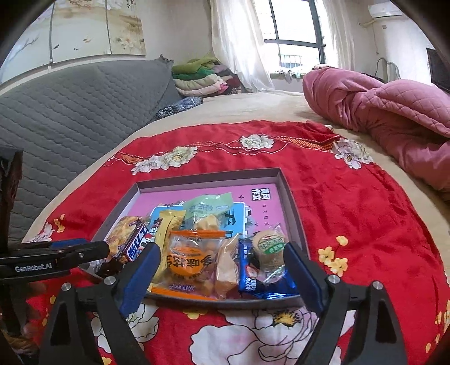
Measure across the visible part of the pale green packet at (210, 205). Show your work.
Physical size ≈ 7.6 cm
Edge pixels: (183, 209), (233, 202)
Size in pixels = √((233 − 183)² + (209 − 202)²) = 50 px
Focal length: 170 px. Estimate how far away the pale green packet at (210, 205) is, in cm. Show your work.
Distance = focal length × physical size / size in pixels = 170 × 7.6 / 50 = 25.8 cm
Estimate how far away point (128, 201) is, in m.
0.32
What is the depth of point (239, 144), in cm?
45.0
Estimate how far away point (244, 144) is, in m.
0.44
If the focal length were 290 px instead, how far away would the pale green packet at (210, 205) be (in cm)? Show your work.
Distance = focal length × physical size / size in pixels = 290 × 7.6 / 50 = 44.1 cm
